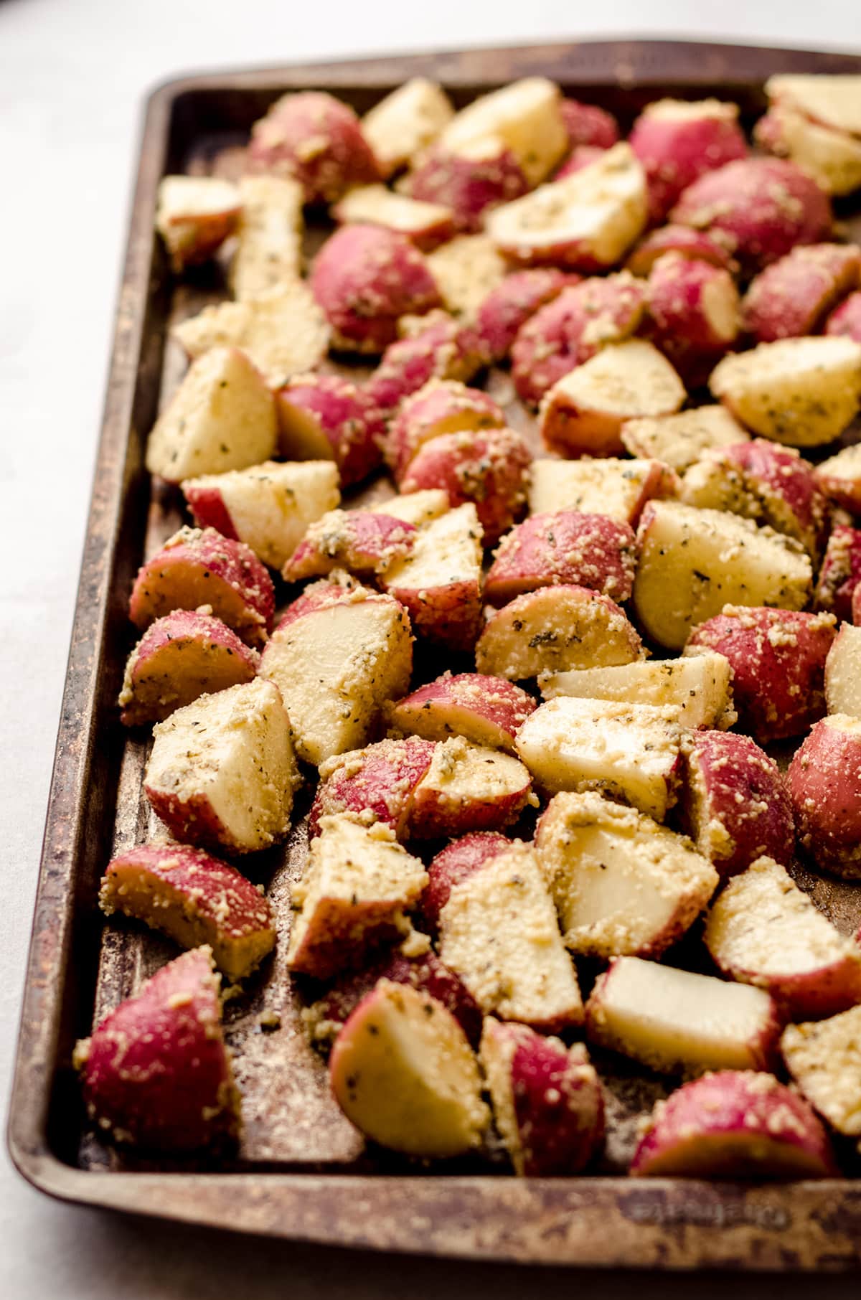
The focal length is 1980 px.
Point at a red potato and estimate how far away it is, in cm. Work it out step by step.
Pixel: (734, 1133)
Endpoints: (646, 1133), (825, 1133)
Size in the image = 825 - 646 = 179 px
Real size ≈ 3.8 cm
Depth = focal length × real size / size in the image = 1980 × 3.8 / 179 = 42.0 cm
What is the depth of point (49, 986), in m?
0.446
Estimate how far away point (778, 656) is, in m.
0.520
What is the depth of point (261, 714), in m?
0.496
